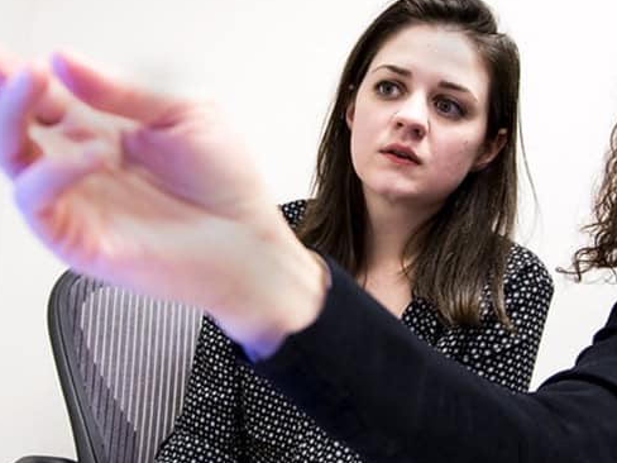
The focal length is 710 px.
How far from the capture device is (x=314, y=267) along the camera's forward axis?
0.34 metres

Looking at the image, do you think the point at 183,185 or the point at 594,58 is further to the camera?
the point at 594,58

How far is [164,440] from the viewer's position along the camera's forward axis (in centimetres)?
102

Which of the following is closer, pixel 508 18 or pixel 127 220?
pixel 127 220

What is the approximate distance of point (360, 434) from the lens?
13.8 inches

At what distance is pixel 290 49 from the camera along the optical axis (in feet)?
4.95

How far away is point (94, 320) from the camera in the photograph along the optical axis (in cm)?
105

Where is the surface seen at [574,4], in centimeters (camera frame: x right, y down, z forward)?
(57, -49, 148)

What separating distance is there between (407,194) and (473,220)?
115mm

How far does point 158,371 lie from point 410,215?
0.44 m

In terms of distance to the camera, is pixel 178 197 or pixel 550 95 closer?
pixel 178 197

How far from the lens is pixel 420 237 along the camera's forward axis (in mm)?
1032

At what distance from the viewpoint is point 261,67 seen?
1506mm

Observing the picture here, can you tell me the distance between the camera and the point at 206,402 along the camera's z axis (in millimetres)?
959

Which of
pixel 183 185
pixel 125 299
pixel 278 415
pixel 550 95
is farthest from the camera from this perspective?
pixel 550 95

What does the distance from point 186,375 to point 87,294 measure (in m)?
0.19

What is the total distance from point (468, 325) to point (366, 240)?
23 centimetres

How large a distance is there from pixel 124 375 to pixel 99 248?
78 cm

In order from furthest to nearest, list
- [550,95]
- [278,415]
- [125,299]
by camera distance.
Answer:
[550,95], [125,299], [278,415]

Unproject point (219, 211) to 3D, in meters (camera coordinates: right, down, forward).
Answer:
(-0.04, -0.01, 0.33)

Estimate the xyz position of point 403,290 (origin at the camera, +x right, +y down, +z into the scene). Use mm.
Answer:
(133, 81, 985)

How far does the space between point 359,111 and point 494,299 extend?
13.0 inches

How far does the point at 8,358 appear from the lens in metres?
1.42
